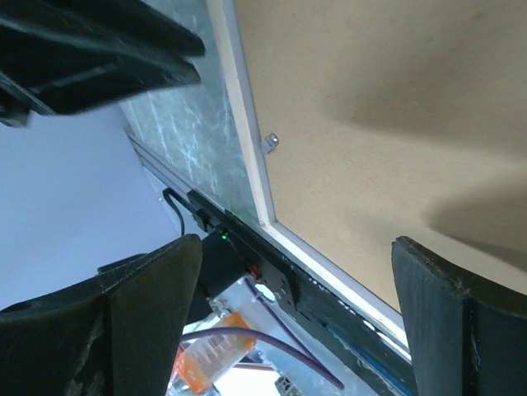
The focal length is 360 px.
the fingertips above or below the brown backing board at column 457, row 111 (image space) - Below.
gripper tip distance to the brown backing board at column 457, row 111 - 7.8 centimetres.
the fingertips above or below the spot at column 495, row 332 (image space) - Above.
